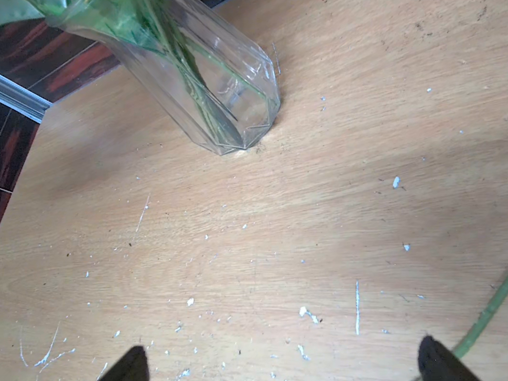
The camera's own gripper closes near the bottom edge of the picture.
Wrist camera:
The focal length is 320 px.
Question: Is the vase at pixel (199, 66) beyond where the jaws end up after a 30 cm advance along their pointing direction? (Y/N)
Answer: N.

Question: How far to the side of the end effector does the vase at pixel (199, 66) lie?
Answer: Left by 0.068 m.

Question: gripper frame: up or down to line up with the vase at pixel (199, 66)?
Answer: Up.

